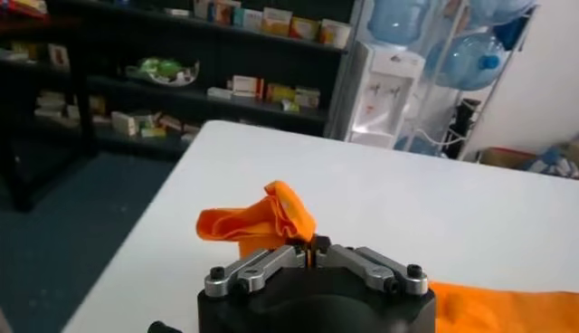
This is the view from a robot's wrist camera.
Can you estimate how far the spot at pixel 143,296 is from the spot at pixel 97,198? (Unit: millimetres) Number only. 1514
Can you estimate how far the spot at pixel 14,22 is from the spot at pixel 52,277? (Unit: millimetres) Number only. 976
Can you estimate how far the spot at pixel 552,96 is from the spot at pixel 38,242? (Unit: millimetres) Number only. 2966
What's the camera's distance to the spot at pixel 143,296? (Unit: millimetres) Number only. 285
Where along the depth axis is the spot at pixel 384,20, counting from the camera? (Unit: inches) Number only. 57.1
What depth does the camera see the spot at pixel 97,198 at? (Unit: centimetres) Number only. 152.7
